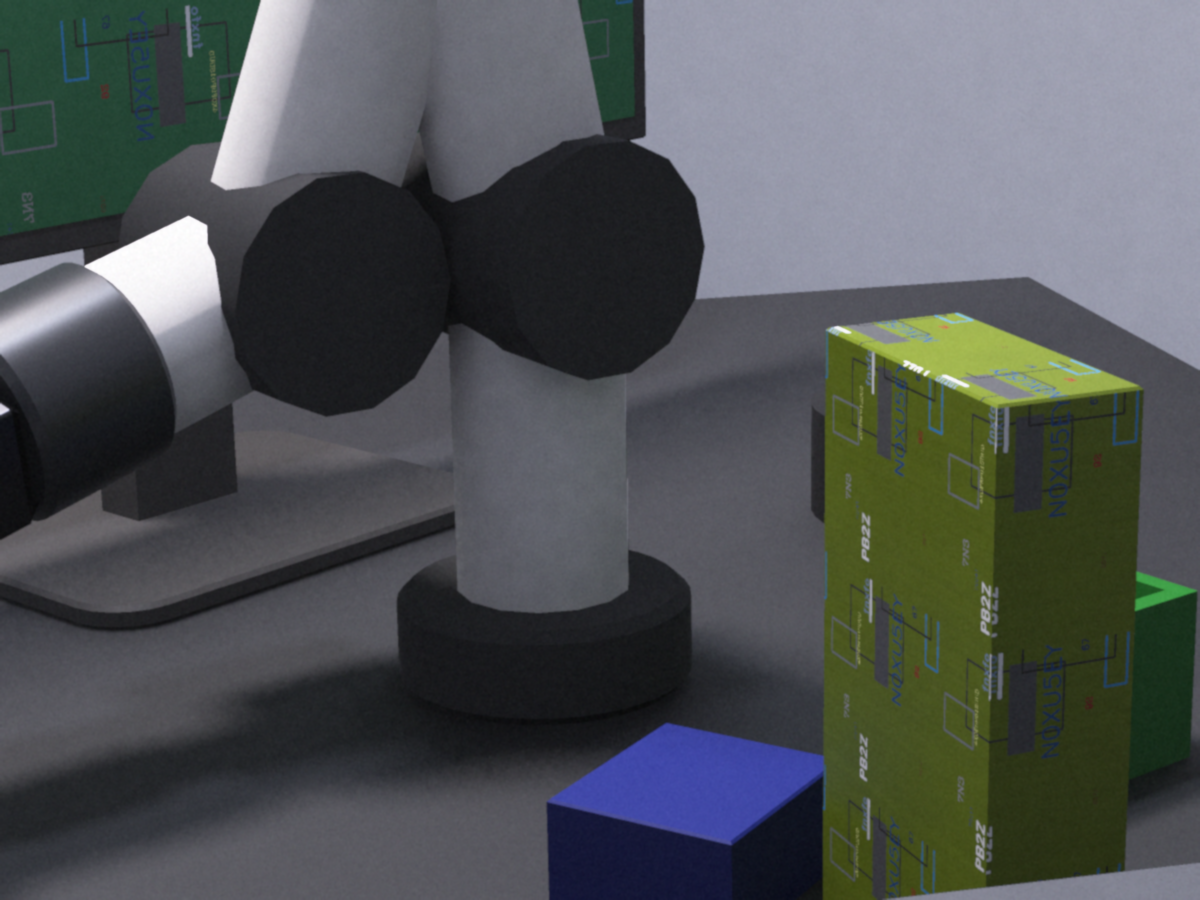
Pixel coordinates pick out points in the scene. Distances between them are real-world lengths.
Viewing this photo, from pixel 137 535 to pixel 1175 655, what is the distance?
1.483 ft

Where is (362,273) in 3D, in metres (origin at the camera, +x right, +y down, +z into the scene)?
(-0.078, -0.058, 0.859)

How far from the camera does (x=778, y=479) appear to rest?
1.189 meters

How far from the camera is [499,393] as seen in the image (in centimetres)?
89.6

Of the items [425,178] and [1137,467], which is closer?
[1137,467]

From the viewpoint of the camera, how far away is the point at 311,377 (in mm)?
856

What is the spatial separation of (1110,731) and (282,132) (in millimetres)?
346

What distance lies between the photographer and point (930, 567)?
2.195ft

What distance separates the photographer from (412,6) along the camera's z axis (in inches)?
33.18

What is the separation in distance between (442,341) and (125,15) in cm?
44.0

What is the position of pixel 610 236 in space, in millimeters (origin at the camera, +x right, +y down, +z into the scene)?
(4, -72, 874)

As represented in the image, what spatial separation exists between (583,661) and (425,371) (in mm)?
518

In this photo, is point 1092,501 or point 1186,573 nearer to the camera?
point 1092,501

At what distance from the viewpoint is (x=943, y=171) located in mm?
4480

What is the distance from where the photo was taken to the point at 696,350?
1430mm

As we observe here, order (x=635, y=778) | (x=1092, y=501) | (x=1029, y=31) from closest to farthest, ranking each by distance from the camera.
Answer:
(x=1092, y=501), (x=635, y=778), (x=1029, y=31)

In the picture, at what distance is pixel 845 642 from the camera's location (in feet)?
2.365
